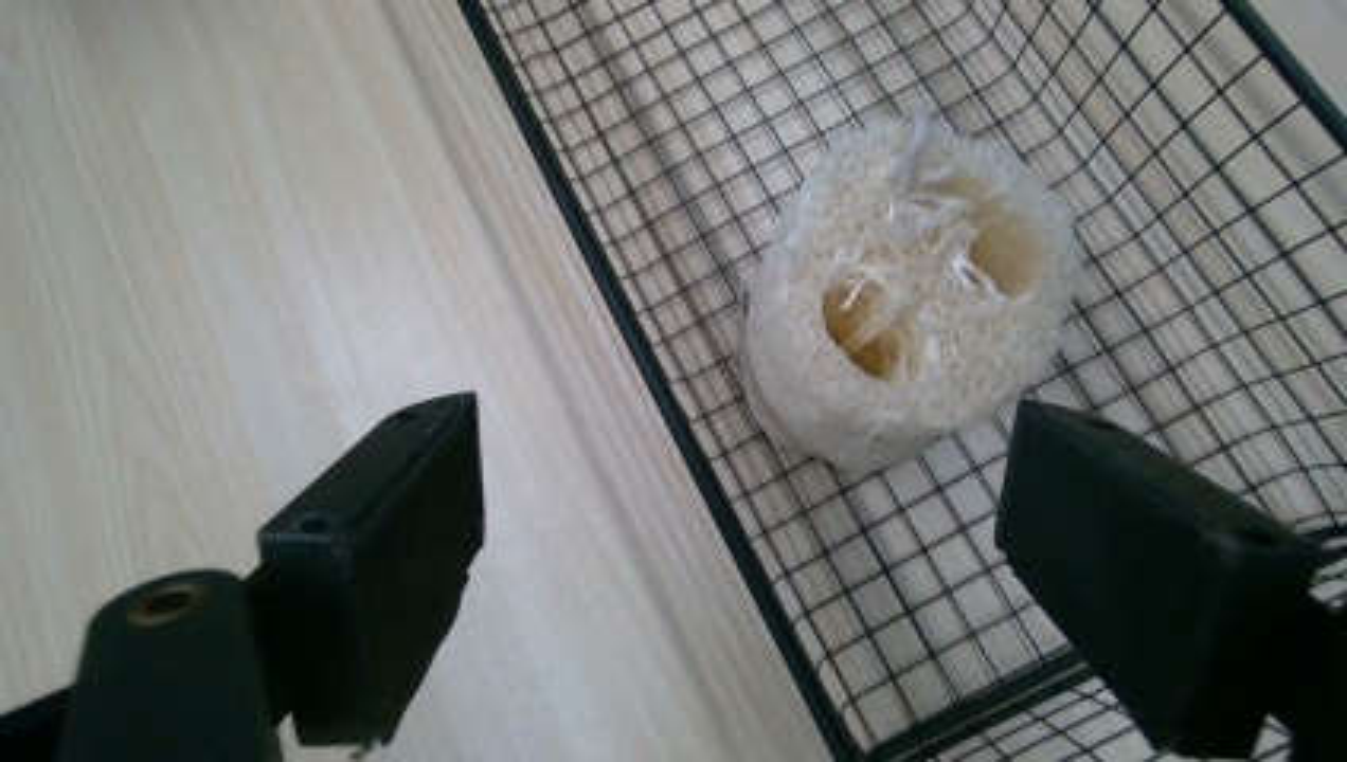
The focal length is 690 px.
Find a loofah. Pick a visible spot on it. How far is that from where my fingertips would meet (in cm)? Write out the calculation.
Where the fingertips would meet: at (726, 420), depth ≈ 11.2 cm
Loofah: at (910, 300), depth ≈ 13.4 cm
Ahead = object depth - fingertip depth = 13.4 - 11.2 = 2.2 cm
Right of the fingertips ≈ 3.7 cm
Down from the fingertips ≈ -2.2 cm
Distance = √(ahead² + right² + down²) = √(2.2² + 3.7² + (-2.2)²) = 4.8 cm
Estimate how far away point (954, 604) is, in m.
0.197
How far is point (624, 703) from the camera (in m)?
0.202
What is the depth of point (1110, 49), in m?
0.224
